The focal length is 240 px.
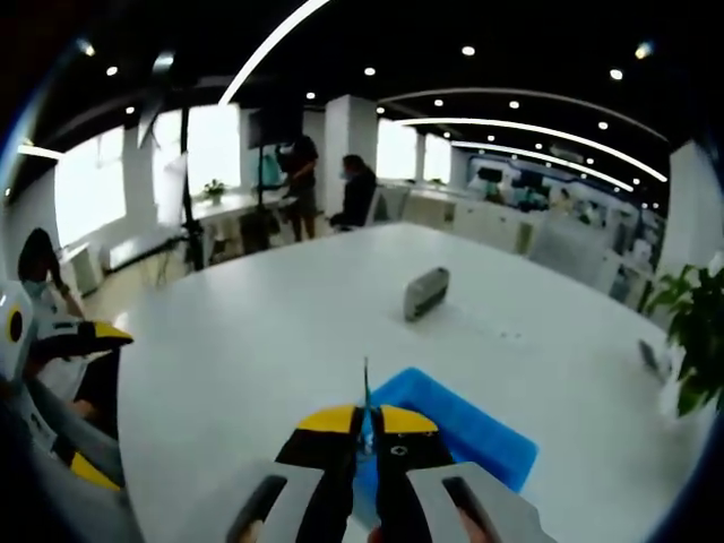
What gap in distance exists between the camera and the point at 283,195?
2.173 m

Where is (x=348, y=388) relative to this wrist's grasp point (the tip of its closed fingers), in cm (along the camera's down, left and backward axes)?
(6.5, 2.5, -15.7)

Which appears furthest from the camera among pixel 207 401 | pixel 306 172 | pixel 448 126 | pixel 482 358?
pixel 448 126

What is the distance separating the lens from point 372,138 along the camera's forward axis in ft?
12.296

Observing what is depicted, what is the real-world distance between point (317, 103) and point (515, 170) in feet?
14.912

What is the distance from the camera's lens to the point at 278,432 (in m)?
0.215

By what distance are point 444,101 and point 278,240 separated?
4148mm

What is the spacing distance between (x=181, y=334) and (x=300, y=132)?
1643 mm

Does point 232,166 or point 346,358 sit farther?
point 232,166

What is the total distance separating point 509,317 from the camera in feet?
1.423

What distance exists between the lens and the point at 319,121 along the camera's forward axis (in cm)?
393.7

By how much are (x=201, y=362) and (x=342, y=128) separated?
4181mm

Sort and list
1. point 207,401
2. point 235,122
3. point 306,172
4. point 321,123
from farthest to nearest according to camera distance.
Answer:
point 321,123
point 235,122
point 306,172
point 207,401

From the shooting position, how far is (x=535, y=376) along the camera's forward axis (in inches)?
11.26

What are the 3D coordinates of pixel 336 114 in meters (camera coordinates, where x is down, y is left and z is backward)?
(-2.997, 0.509, -3.352)

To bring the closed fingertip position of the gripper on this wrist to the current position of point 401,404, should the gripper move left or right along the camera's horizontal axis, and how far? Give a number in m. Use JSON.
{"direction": "right", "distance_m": 0.036}

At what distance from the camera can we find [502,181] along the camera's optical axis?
4.465 metres

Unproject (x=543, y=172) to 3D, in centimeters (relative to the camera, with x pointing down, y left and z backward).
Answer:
(-257.8, -398.3, -380.9)

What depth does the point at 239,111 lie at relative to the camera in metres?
2.961

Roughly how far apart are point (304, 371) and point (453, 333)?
250 mm

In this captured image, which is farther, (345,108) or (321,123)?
(321,123)

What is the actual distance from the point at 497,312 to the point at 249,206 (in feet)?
6.781

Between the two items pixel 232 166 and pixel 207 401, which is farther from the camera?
pixel 232 166

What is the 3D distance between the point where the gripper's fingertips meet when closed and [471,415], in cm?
13.8

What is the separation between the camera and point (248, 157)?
11.605 ft

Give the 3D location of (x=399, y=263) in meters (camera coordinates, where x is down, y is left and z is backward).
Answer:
(-0.068, -0.095, -0.666)

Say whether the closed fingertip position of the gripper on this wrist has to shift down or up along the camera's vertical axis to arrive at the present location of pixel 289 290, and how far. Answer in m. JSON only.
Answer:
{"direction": "up", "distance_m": 0.056}
